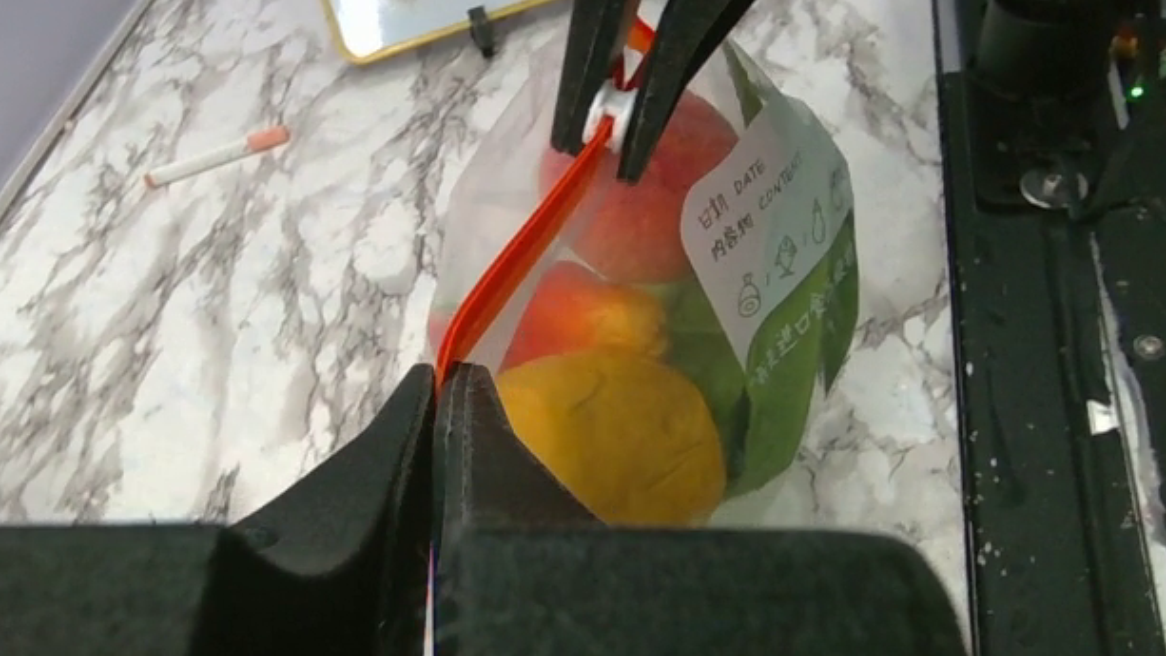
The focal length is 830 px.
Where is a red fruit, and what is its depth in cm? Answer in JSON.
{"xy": [628, 242], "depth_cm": 22.2}
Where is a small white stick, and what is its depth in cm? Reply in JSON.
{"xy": [265, 137], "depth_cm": 64.9}
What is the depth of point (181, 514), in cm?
47.4
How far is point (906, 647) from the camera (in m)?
0.031
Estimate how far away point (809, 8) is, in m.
0.570
